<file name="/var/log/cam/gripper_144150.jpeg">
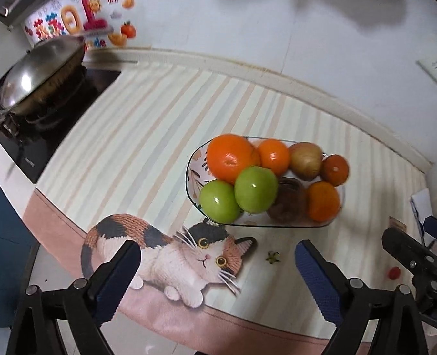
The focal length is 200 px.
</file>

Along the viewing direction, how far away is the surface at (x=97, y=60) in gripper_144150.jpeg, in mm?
533 mm
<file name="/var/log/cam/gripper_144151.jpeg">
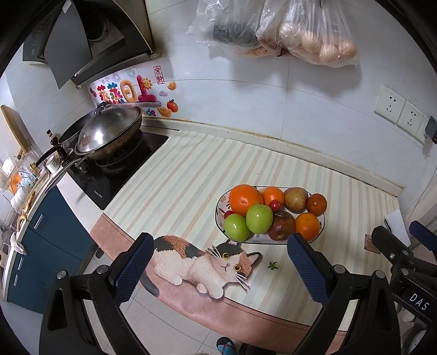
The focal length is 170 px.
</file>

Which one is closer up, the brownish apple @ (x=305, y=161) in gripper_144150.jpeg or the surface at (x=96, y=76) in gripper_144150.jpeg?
The brownish apple @ (x=305, y=161) in gripper_144150.jpeg
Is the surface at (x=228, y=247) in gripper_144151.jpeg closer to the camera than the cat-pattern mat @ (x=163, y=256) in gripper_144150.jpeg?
No
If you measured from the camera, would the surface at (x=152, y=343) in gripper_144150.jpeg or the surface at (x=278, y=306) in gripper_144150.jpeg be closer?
The surface at (x=278, y=306) in gripper_144150.jpeg
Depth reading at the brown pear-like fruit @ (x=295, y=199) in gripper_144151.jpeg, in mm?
359 mm
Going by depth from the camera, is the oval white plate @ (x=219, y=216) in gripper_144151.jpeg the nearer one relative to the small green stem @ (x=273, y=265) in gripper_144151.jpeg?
No
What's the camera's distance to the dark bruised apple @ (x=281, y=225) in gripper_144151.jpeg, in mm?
321 mm
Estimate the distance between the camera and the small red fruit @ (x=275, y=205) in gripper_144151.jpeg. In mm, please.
345 mm
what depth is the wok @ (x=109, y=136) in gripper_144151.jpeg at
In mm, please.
454 mm
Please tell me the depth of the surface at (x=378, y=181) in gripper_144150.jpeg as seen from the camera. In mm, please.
345 mm
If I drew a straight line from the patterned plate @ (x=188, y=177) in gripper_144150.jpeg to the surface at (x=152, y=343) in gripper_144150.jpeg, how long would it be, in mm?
1070 mm
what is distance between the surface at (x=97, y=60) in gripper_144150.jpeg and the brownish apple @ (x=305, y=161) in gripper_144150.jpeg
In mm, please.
753 mm
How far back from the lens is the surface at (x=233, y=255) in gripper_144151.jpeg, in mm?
357 mm
